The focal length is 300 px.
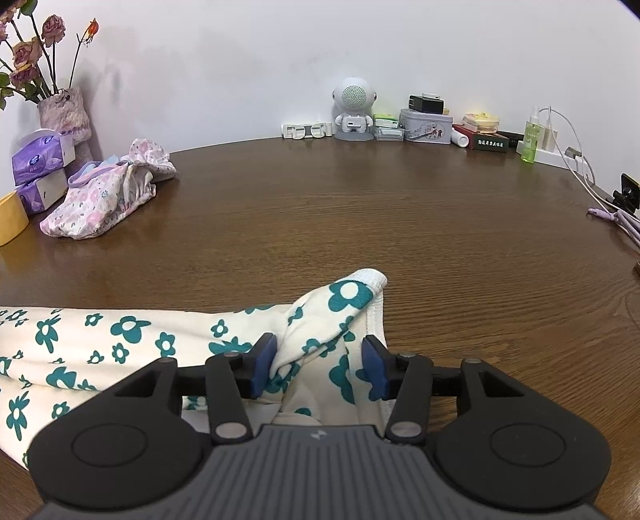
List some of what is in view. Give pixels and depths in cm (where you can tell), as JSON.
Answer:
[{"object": "pink flowered garment", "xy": [100, 196], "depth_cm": 28.9}, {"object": "brown table", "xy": [360, 208], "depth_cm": 31.4}, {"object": "tissue boxes", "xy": [40, 160]}]

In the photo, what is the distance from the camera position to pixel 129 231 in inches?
11.91

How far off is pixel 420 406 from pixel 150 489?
0.062 metres

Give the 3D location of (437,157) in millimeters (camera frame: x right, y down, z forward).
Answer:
(206, -199, 469)

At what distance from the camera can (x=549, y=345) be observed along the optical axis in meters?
0.160

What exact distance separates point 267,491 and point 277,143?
597 mm

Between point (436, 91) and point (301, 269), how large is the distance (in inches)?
23.01

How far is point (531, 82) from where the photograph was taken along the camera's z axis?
19.79 inches

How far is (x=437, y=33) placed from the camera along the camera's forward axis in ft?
1.511

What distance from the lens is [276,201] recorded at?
334mm

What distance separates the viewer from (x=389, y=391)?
0.090 metres

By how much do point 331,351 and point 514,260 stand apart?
20.5 centimetres

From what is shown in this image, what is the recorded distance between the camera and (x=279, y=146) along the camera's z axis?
0.534m

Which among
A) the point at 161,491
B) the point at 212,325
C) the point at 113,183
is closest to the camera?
the point at 161,491

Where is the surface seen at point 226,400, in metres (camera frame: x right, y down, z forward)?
(-0.023, 0.032, 0.067)

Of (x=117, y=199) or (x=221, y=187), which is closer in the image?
(x=117, y=199)

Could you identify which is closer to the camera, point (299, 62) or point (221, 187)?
point (221, 187)

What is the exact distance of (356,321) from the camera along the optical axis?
0.154 m
